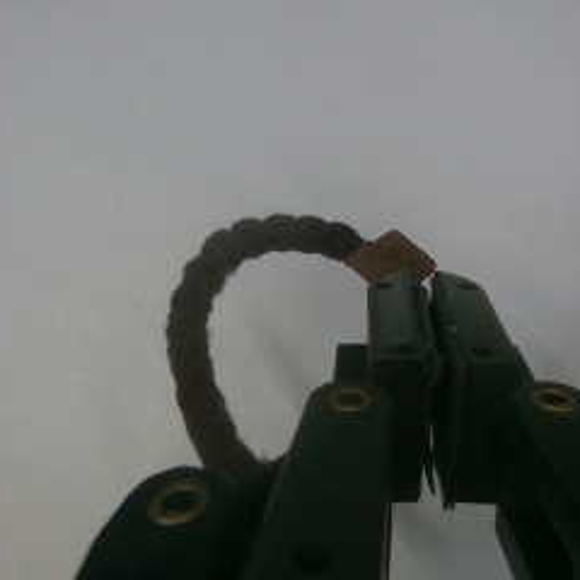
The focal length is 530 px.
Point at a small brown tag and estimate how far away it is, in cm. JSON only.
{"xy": [392, 257], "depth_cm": 9.6}
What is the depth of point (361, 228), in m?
0.209
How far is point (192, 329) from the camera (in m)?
0.087
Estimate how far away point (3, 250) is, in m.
0.199
